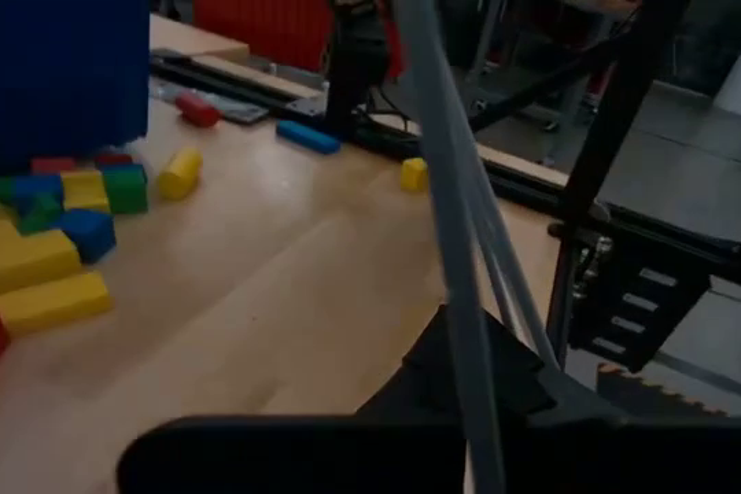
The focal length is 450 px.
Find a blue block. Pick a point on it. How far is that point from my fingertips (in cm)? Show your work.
Where the fingertips would meet: at (466, 328), depth ≈ 11.0 cm
Blue block: at (292, 131), depth ≈ 60.8 cm
Ahead = object depth - fingertip depth = 60.8 - 11.0 = 49.8 cm
Right of the fingertips ≈ -19.2 cm
Down from the fingertips ≈ -18.4 cm
Straight-line distance = √(ahead² + right² + down²) = √(49.8² + (-19.2)² + (-18.4)²) = 56.5 cm
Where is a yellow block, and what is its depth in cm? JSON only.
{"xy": [70, 299], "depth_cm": 29.6}
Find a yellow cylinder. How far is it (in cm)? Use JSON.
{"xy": [180, 176], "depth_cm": 43.5}
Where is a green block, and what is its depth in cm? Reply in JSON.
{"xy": [45, 212], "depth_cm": 35.2}
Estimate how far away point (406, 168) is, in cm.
56.6
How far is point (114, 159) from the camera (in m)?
0.439
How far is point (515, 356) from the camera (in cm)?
7.8
